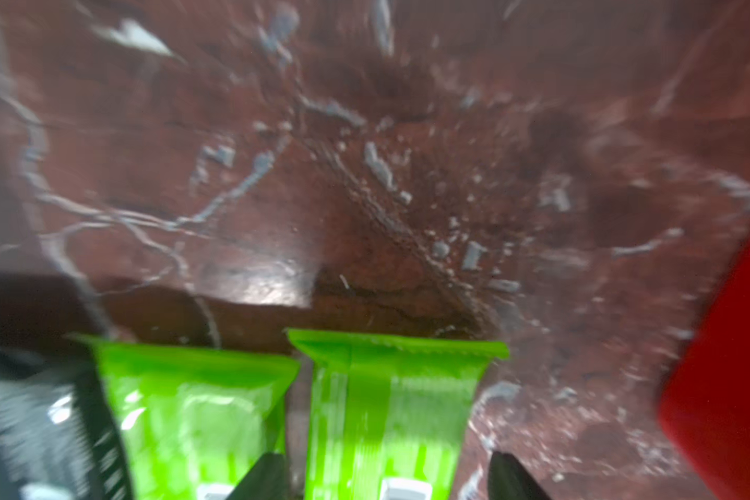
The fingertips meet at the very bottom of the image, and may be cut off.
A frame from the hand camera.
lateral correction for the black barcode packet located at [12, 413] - Left.
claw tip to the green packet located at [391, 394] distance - 2.2 cm.
